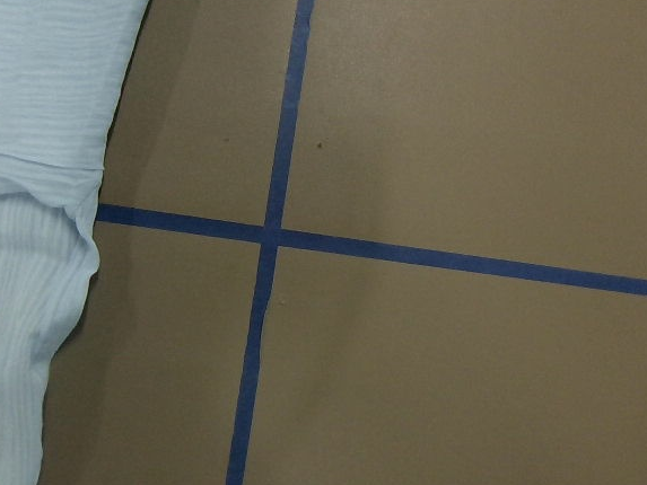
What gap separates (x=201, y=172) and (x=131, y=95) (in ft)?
0.19

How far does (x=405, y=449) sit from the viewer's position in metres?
0.31

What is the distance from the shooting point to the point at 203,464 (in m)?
0.29

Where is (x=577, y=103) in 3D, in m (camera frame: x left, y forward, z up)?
(-0.159, 0.329, 0.088)

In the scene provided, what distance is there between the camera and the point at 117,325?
0.29 metres

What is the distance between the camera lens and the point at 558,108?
327 mm

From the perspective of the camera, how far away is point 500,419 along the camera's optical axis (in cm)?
31.6

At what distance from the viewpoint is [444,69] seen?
12.54 inches

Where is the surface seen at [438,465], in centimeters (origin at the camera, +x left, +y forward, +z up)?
(-6.7, 31.0, -13.1)

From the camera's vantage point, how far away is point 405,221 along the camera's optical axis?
0.31 metres

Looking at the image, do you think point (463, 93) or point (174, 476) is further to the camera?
point (463, 93)

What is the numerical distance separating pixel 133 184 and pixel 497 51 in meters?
0.23

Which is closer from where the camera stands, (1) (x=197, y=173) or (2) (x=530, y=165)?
(1) (x=197, y=173)

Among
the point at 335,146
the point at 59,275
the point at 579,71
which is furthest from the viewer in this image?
the point at 579,71

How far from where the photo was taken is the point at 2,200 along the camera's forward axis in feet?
0.91

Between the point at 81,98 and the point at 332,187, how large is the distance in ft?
0.48

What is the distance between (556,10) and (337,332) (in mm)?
244

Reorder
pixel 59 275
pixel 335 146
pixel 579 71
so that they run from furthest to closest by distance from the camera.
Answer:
1. pixel 579 71
2. pixel 335 146
3. pixel 59 275

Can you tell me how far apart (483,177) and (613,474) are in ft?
0.65

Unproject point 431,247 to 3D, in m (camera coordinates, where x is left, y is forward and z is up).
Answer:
(-0.065, 0.314, -0.003)

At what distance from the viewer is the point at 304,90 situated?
0.31 metres

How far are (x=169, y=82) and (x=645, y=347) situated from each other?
330mm
